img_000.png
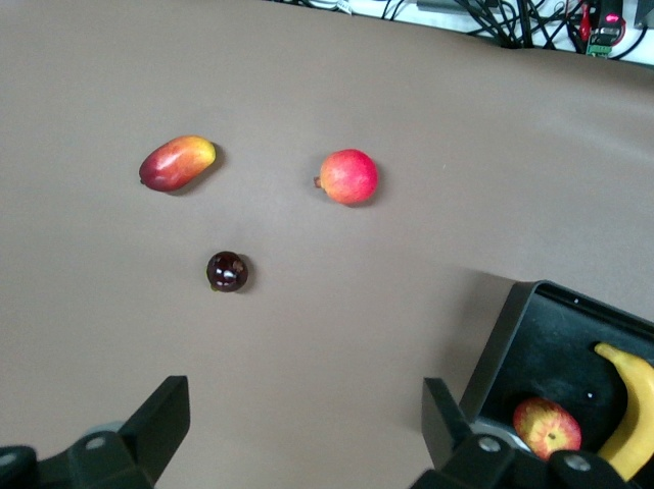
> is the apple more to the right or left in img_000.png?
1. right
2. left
1
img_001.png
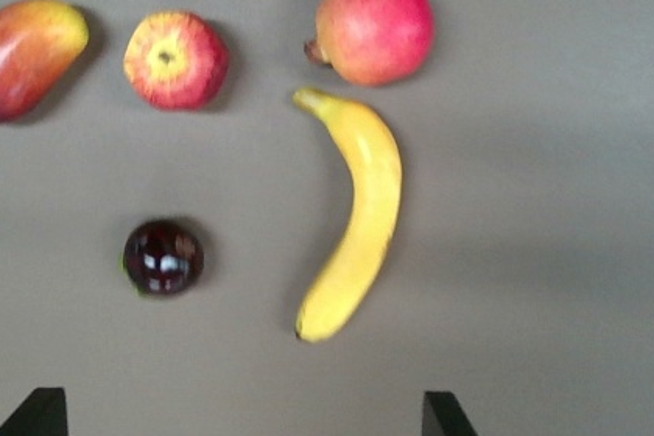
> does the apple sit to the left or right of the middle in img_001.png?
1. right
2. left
2
